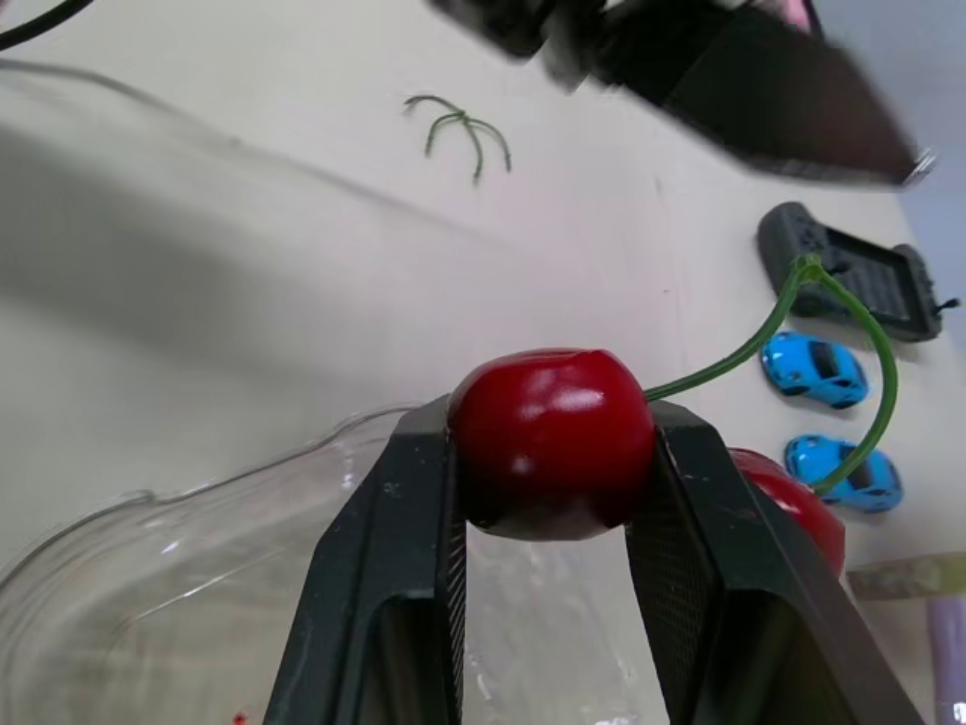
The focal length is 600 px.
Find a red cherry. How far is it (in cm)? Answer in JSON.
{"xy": [551, 426], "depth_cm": 7.4}
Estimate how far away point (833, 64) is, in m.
0.113
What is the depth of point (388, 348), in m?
0.278
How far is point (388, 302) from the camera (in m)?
0.289
